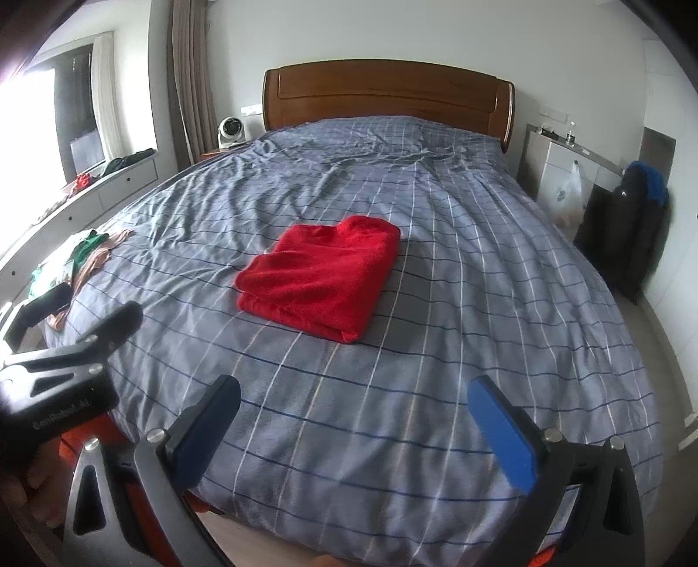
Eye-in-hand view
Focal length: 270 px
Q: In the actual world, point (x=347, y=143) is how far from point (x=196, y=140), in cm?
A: approx. 162.3 cm
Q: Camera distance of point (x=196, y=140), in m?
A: approx. 1.802 m
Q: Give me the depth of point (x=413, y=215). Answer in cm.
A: approx. 56.6 cm
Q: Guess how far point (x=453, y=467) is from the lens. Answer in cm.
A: approx. 20.8 cm
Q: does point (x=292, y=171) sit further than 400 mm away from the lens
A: yes
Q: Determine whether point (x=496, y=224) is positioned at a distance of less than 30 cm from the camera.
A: no
